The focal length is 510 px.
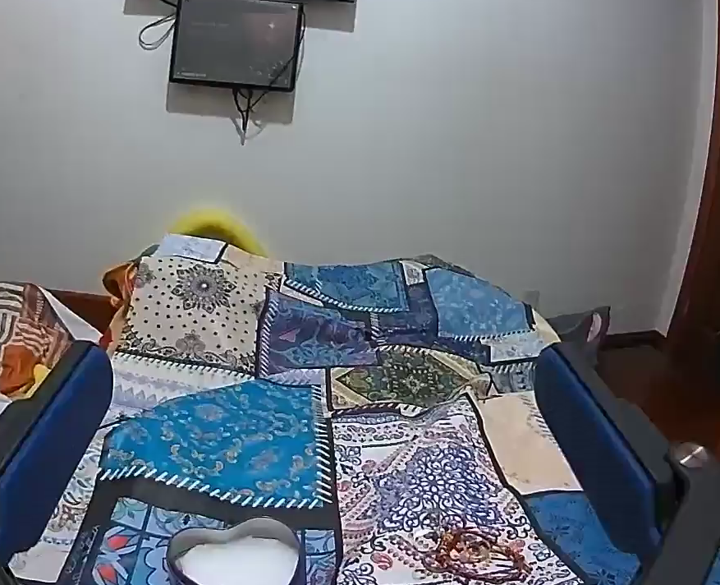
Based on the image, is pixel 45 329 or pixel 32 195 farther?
pixel 32 195

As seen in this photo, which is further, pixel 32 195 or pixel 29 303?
pixel 32 195

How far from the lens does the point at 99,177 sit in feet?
4.946

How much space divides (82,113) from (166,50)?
35.9 centimetres

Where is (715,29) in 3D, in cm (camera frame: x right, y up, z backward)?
(171.8, 111.5, -169.4)

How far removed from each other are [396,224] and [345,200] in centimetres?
20.6

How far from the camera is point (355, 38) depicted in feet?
4.956

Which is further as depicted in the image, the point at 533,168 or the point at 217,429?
the point at 533,168

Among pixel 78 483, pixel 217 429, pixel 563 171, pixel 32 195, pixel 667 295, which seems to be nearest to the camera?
pixel 78 483

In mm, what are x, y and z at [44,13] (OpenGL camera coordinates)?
(-1062, 896, -1256)

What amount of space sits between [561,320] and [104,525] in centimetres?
187.1

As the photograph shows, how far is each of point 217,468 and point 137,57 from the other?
1.432 metres

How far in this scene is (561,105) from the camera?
68.53 inches

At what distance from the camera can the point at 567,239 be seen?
1.958 m

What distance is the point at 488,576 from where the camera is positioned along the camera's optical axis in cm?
32.0

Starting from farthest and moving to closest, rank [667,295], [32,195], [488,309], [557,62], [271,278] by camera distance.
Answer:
[667,295] → [557,62] → [32,195] → [488,309] → [271,278]

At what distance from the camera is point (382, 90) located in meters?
1.593

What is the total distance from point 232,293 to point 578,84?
160.5 cm

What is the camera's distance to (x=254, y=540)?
1.216 feet

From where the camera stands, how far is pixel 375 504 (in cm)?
43.4

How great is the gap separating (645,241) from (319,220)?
150.5 cm

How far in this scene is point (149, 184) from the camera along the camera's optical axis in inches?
61.25

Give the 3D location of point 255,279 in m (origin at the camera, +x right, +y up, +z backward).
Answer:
(-0.187, 0.021, -0.897)
